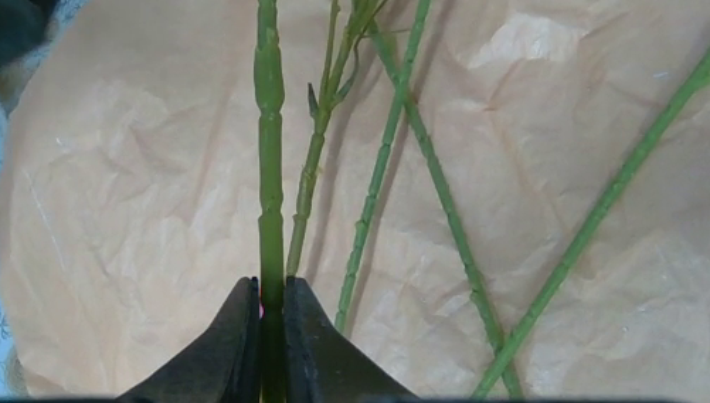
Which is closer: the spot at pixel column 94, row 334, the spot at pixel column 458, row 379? The spot at pixel column 458, row 379.
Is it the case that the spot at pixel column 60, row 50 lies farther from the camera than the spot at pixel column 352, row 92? Yep.
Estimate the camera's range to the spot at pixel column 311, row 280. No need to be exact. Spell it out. Thirty centimetres.
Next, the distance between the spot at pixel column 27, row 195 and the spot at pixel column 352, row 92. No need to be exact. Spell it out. Twenty-three centimetres.
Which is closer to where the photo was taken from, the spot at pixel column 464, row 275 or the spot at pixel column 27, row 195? The spot at pixel column 464, row 275.
